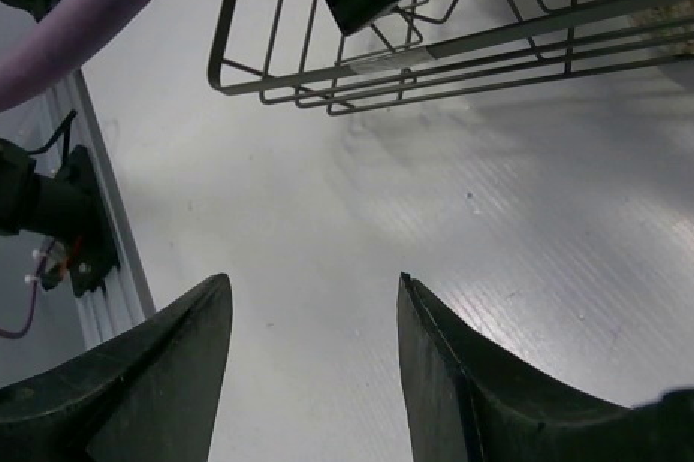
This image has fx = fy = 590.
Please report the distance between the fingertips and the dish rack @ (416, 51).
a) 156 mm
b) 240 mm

a) 156 mm

